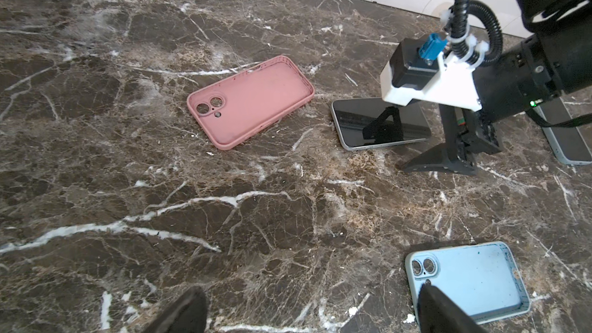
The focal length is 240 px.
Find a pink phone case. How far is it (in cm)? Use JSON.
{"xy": [249, 101], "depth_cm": 29.3}
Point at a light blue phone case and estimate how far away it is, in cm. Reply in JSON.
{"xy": [470, 281], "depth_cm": 27.3}
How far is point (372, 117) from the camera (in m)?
0.324
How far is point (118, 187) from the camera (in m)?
0.225
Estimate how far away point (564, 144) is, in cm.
40.4
